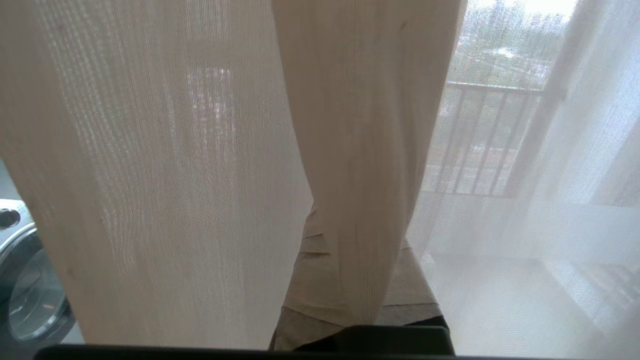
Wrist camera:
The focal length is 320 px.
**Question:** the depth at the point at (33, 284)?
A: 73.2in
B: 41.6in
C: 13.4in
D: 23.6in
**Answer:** B

